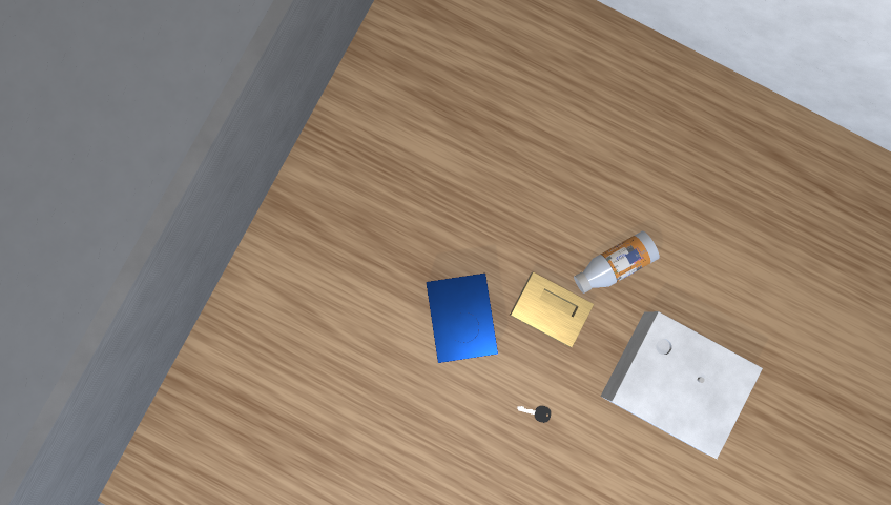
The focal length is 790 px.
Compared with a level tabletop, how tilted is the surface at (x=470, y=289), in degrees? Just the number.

0

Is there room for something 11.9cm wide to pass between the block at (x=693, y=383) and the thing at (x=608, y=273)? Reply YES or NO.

NO

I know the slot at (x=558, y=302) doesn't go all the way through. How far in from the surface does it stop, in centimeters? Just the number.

2.4

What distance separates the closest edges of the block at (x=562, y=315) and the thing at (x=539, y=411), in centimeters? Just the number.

9.7

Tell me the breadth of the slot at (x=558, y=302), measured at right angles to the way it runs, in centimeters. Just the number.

1.8

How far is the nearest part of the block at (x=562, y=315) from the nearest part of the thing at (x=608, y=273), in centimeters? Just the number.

0.7

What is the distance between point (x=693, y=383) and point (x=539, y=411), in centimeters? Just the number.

23.1

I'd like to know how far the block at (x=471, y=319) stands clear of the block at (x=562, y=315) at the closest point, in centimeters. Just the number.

3.1

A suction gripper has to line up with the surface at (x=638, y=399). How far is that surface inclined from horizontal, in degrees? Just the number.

0

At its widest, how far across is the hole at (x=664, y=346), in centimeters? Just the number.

2.3

